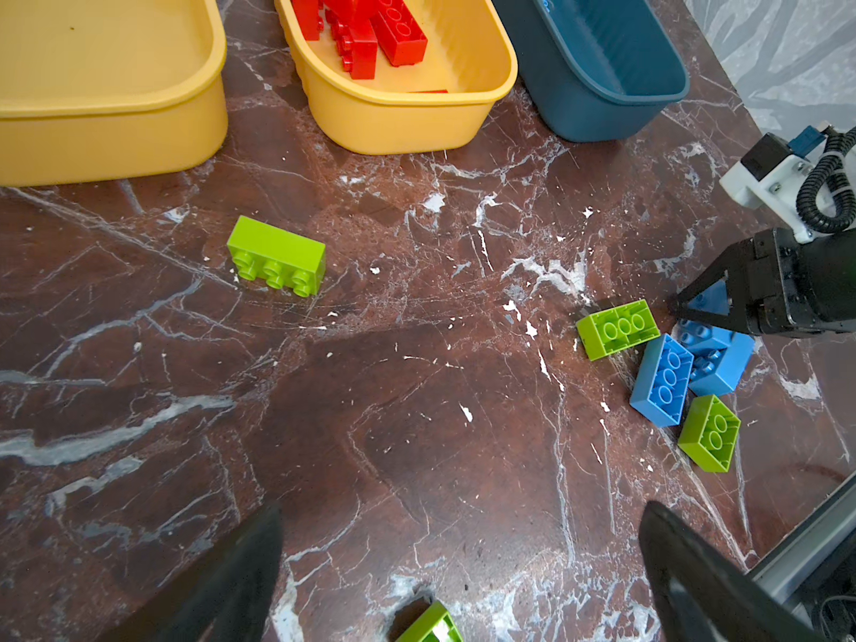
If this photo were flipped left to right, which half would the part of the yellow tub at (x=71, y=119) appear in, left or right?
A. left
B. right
B
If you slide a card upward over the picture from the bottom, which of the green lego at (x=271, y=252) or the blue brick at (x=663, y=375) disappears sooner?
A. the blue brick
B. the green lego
A
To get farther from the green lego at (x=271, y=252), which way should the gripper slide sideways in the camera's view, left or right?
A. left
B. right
B
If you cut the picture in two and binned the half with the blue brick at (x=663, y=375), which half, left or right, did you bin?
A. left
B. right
B
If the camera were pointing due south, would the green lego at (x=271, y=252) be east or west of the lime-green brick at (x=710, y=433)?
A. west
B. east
B
